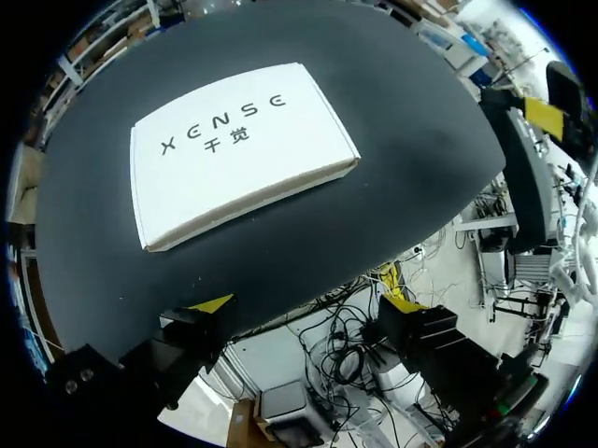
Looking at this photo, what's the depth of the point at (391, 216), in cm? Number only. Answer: 20.3
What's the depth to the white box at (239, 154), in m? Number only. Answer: 0.137
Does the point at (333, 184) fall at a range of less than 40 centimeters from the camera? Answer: Yes
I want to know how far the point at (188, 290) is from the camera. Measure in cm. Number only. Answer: 16.0
